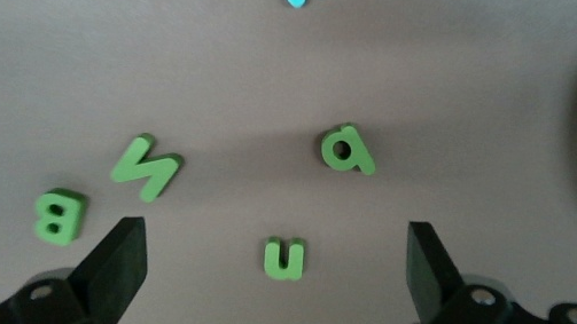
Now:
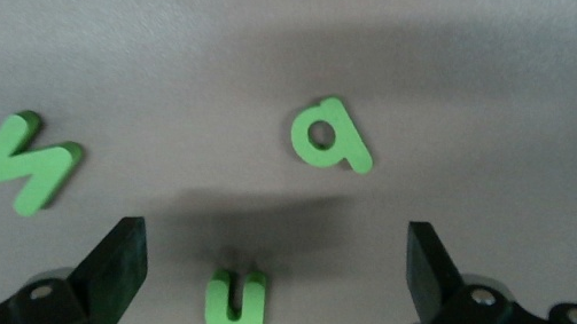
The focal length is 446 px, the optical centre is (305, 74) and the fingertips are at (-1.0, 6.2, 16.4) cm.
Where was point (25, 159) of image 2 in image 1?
[146, 166]
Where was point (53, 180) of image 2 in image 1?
[165, 179]
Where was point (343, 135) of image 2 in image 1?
[356, 150]
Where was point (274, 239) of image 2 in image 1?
[310, 217]
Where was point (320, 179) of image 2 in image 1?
[340, 178]
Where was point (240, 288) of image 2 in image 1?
[287, 248]
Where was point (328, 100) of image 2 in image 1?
[346, 127]
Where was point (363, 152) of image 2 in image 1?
[369, 161]
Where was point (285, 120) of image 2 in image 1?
[317, 139]
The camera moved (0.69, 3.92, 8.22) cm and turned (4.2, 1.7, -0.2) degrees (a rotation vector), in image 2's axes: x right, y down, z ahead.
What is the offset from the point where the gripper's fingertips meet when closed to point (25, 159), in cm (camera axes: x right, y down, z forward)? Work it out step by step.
Same point in image 1: (146, 166)
Lens distortion: small
With the camera's turn undone = (146, 166) rotated by (-4.2, -1.7, 0.2) degrees = (127, 201)
Parallax in x = 127 − 25 = 102 px
Pixels from centre = 127 − 305 = -178 px
Depth = (focal length × move right − pixels from centre × move ahead) / parallax = (446 × 0.69 − (-178) × 8.22) / 102 = (307.74 − (-1463.16)) / 102 = 1770.9 / 102 = 17.4 cm
Right of the camera = (x − centre x) × depth / focal length = (25 − 305) × 17.4 / 446 = -10.9 cm
Down from the camera = (y − centre y) × depth / focal length = (159 − 74) × 17.4 / 446 = 3.3 cm
Offset = (right, down, depth) − fingertips = (-10.9, 3.3, 17.4) − (-1.0, 6.2, 16.4) = (-9.9, -2.9, 1.0) cm
Between the fingers? no
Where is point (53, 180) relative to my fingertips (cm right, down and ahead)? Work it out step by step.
Same point in image 1: (165, 179)
Lens distortion: small
With the camera's turn undone = (165, 179) rotated by (-4.2, -1.7, 0.2) degrees = (147, 215)
Parallax in x = 147 − 53 = 94 px
Pixels from centre = 147 − 305 = -158 px
Depth = (focal length × move right − pixels from centre × move ahead) / parallax = (446 × 0.69 − (-158) × 8.22) / 94 = (307.74 − (-1298.76)) / 94 = 1606.5 / 94 = 17.1 cm
Right of the camera = (x − centre x) × depth / focal length = (53 − 305) × 17.1 / 446 = -9.7 cm
Down from the camera = (y − centre y) × depth / focal length = (180 − 74) × 17.1 / 446 = 4.1 cm
Offset = (right, down, depth) − fingertips = (-9.7, 4.1, 17.1) − (-1.0, 6.2, 16.4) = (-8.7, -2.1, 0.7) cm
Between the fingers? no
